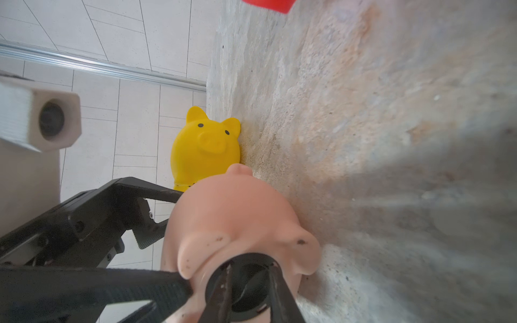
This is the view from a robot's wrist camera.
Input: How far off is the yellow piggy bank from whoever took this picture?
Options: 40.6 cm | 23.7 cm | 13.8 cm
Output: 23.7 cm
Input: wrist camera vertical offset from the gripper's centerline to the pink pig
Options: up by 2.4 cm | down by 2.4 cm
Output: up by 2.4 cm
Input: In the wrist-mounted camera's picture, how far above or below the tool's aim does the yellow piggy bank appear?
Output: Up by 0.9 cm.
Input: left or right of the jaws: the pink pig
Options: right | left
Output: left
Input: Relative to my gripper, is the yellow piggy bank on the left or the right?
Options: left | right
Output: left
